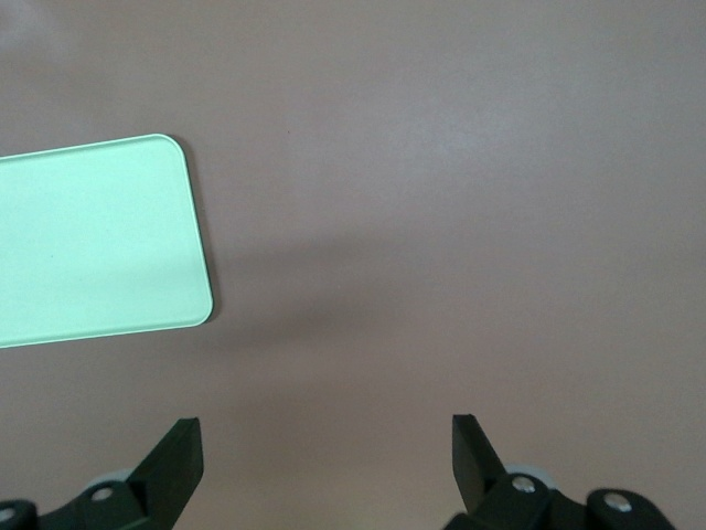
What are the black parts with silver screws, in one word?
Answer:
Gripper
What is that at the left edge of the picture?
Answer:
It looks like a shallow, mint-green tray.
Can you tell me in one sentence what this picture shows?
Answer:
A mint-green tray with rounded corners lies partly in view on a plain brownish-grey surface, with two black gripper fingers at the bottom edge.
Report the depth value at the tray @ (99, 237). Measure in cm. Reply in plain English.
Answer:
In camera coordinates, the tray @ (99, 237) has a depth of 59.4 centimetres.
